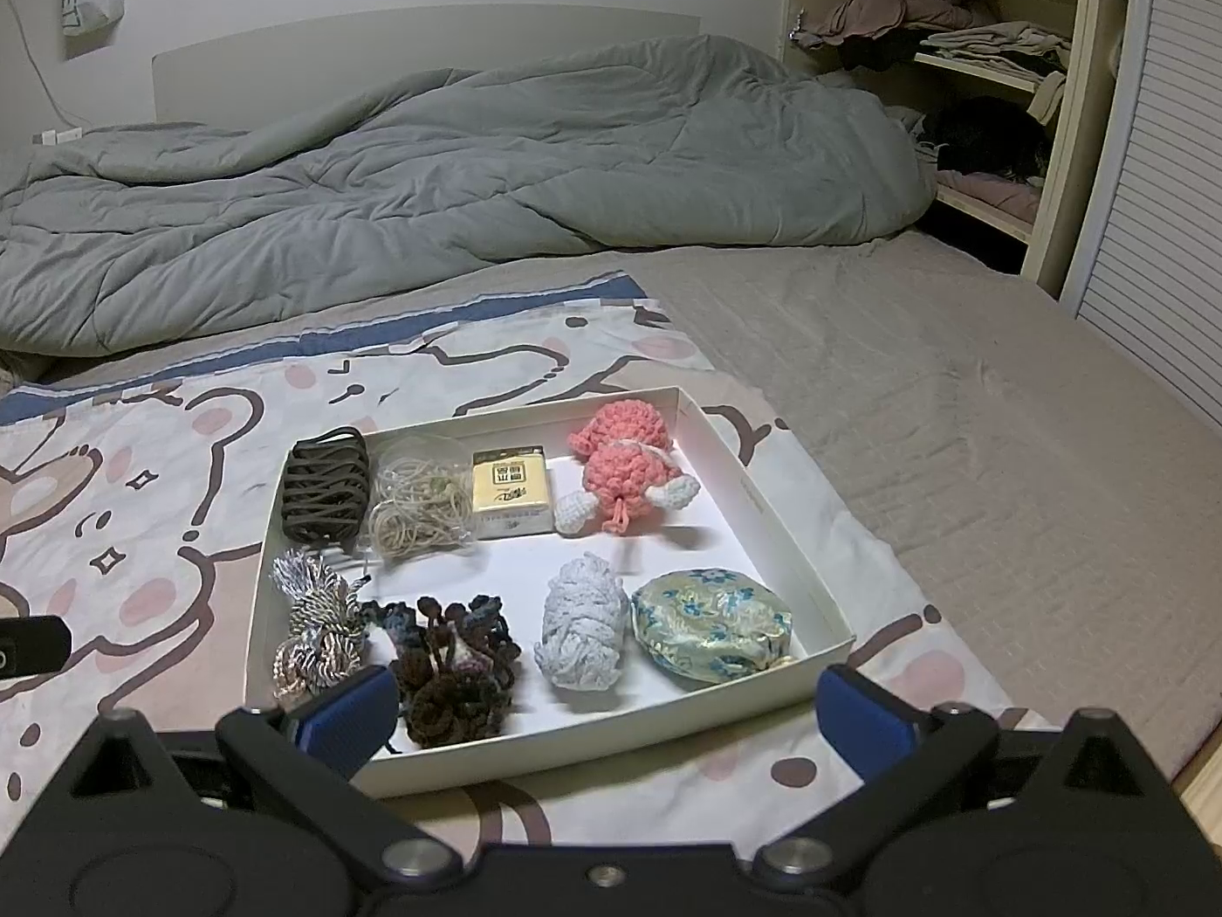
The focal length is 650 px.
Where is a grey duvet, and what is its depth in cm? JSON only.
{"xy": [425, 166], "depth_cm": 82.4}
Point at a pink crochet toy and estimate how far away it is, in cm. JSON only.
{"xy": [626, 463], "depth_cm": 43.4}
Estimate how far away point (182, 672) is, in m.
0.340
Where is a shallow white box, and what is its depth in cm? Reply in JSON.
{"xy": [774, 550], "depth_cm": 40.2}
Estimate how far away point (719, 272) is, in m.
0.850
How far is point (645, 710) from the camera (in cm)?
29.4
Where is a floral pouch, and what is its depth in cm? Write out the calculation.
Position in the image: (710, 624)
Edges: (635, 633), (791, 617)
Span in pixels = √((791 - 635)² + (633 - 617)²) = 157 px
Real span ≈ 8.7 cm
Depth = focal length · real span / span in pixels = 650 · 8.7 / 157 = 36.0 cm
